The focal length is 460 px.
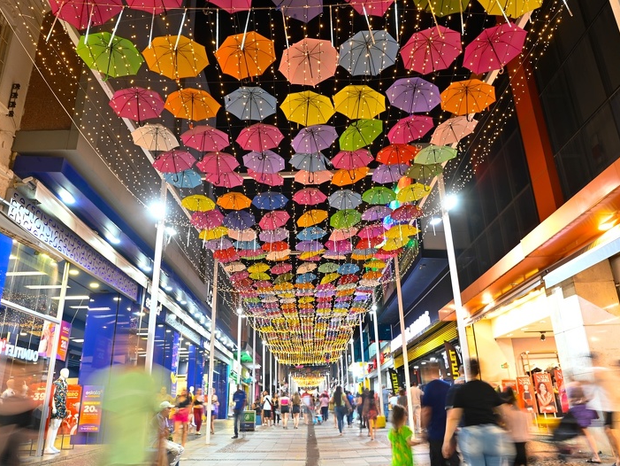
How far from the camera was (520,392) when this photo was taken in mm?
13843

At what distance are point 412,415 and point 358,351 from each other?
126ft

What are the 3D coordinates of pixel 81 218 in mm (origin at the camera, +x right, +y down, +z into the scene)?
(-5068, -325, 10102)

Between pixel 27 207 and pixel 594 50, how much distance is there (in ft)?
35.2

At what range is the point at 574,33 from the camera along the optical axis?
30.3 feet

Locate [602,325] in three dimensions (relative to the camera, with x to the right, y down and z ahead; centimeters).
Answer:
(534, 169, 840)

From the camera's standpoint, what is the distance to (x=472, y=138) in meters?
14.2

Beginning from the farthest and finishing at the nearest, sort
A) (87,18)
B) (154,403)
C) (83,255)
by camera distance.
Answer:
(83,255) → (87,18) → (154,403)

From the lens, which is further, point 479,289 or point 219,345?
point 219,345

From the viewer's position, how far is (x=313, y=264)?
53.2 feet

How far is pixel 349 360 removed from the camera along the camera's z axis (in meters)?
54.8

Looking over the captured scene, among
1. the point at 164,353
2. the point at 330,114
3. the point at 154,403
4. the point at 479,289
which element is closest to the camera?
the point at 154,403

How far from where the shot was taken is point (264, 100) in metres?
8.00

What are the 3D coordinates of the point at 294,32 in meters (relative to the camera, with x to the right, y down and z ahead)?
(-0.42, -5.31, 12.11)

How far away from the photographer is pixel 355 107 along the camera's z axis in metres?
8.07

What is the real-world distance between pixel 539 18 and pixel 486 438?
9.47 m

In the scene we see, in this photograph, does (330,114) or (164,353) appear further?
(164,353)

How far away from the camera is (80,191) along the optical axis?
9.15m

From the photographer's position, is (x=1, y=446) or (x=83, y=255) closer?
(x=1, y=446)

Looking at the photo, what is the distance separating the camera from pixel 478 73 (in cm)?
737

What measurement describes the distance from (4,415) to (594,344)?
8968 millimetres

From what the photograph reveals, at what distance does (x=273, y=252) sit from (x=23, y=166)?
7609 mm

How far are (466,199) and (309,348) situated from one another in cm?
3400
